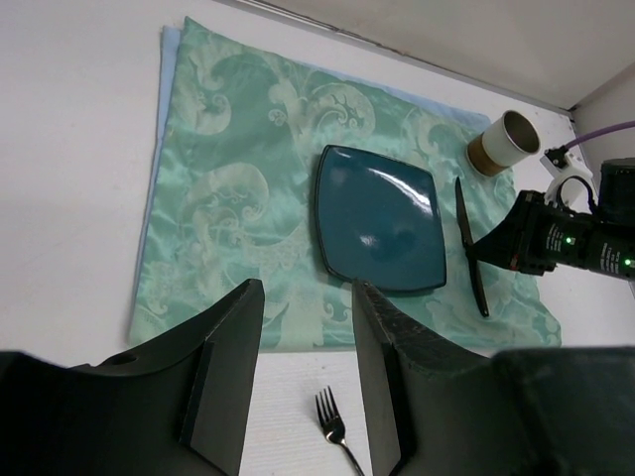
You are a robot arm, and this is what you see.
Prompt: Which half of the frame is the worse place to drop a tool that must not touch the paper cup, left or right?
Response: Right

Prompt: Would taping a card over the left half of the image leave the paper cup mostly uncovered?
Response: Yes

